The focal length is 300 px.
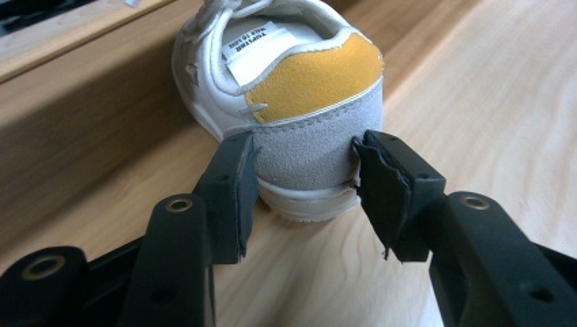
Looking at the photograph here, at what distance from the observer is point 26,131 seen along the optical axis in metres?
0.180

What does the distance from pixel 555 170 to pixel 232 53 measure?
0.175 m

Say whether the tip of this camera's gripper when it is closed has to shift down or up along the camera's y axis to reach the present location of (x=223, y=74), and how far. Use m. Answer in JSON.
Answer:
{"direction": "up", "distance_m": 0.030}

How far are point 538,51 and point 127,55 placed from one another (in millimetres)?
301

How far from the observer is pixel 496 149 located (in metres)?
0.164

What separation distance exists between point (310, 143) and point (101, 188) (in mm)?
121

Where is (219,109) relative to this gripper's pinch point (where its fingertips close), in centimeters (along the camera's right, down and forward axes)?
(-3.1, -1.6, 0.3)

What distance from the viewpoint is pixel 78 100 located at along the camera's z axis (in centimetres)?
19.4

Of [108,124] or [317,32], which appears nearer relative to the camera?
[317,32]

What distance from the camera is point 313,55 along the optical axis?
3.83 inches

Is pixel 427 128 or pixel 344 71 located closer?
pixel 344 71

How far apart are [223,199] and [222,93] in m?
0.046

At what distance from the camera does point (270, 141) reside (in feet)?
0.345

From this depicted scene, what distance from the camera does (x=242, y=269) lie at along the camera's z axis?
131mm

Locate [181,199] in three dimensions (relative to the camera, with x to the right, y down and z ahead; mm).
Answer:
(-27, 9, 75)

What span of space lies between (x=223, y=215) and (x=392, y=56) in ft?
0.597

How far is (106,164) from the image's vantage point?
16.5 centimetres

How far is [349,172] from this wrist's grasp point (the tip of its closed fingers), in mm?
22

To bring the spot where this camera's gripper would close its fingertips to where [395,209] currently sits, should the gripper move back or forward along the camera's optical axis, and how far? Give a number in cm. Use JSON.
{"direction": "back", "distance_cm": 2.4}

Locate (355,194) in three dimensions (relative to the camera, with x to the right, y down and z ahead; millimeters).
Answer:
(28, 13, 125)

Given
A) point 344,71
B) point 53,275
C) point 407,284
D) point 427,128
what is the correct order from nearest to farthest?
point 53,275
point 344,71
point 407,284
point 427,128

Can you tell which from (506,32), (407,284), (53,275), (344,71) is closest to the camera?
(53,275)

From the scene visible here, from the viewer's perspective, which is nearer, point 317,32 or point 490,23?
point 317,32

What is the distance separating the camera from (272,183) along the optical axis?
11.9 cm

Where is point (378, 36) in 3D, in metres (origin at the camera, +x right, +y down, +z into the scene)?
(0.068, -0.096, 0.221)

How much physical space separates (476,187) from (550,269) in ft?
0.356

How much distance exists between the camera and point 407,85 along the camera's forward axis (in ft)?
0.636
